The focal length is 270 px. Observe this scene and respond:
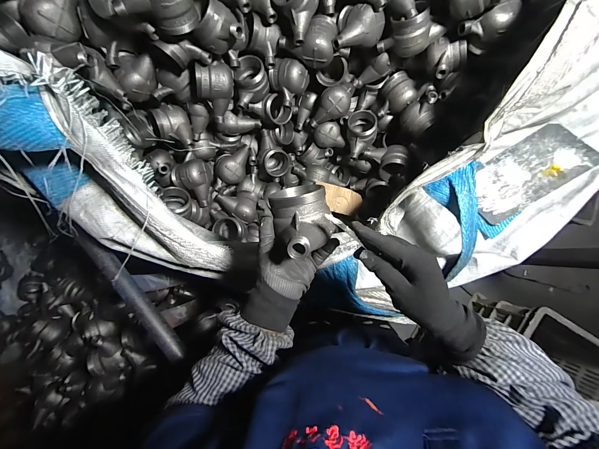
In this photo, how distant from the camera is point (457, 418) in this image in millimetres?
223

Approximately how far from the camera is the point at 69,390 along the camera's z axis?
2.484 feet

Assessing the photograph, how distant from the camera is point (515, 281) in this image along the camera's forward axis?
48.98 inches

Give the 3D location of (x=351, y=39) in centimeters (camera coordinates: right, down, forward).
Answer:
(11.2, -40.3, 58.5)

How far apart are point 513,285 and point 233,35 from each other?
1.482 meters

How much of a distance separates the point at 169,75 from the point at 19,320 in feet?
3.591

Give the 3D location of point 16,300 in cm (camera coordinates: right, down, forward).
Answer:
(-113.9, 30.5, 108.4)

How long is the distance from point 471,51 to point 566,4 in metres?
0.212

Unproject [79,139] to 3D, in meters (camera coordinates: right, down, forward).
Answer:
(-0.298, -0.114, 0.364)

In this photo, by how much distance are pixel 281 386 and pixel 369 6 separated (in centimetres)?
70.4

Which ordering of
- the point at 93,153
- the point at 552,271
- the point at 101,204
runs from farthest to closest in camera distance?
1. the point at 552,271
2. the point at 101,204
3. the point at 93,153

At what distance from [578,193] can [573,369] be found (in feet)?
2.091

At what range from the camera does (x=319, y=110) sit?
747mm

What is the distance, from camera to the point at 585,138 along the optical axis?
54.5 cm

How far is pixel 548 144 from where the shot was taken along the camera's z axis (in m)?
0.553

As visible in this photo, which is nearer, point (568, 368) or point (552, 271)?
point (568, 368)

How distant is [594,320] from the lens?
1.228 m

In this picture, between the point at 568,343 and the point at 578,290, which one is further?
the point at 578,290

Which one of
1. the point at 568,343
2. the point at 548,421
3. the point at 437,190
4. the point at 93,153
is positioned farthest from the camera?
the point at 568,343

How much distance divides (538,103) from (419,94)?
27.9cm

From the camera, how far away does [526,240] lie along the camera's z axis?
1.691 ft

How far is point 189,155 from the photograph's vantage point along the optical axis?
729 mm

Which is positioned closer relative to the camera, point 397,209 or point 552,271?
point 397,209
